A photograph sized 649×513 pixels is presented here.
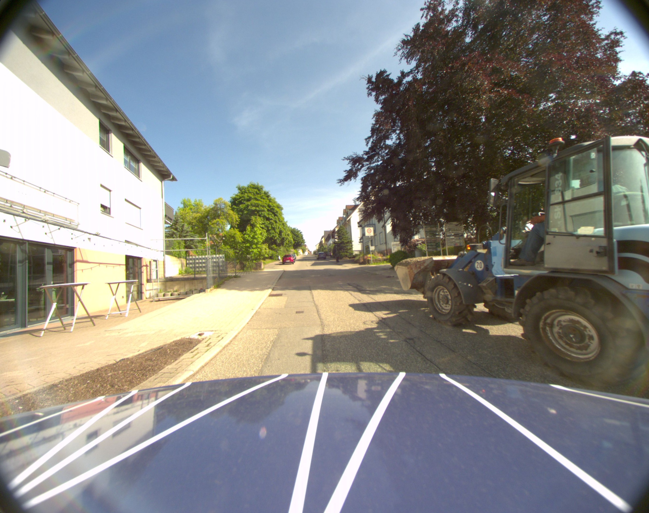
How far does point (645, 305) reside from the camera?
1.96 m

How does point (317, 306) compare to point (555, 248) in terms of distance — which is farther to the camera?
point (317, 306)

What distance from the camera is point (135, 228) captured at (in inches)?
500

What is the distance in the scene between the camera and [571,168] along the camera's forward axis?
99.9 inches

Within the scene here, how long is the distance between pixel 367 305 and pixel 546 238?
4.56 m

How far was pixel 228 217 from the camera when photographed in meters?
24.7

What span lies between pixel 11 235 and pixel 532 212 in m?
11.5

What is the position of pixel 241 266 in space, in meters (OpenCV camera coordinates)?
(-8.16, 0.72, 21.97)

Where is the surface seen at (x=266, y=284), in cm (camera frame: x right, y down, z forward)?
(-330, 140, 1272)

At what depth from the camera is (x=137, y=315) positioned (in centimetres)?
776

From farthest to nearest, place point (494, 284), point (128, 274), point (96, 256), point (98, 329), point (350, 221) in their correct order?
point (350, 221)
point (128, 274)
point (96, 256)
point (98, 329)
point (494, 284)

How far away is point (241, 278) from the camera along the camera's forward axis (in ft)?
49.1

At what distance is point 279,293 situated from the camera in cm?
962

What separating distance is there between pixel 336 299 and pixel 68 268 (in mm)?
9484

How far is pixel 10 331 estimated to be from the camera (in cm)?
677

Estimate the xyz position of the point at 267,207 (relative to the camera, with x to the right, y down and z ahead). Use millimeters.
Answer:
(-7551, -6697, 29351)

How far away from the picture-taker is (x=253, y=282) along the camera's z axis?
44.1 feet

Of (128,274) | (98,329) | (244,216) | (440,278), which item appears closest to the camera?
(440,278)

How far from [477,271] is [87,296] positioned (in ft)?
41.8

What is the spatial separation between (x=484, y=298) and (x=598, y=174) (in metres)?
2.11

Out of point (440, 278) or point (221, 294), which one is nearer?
point (440, 278)

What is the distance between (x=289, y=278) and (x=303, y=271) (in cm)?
537

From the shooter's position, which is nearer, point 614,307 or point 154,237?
point 614,307
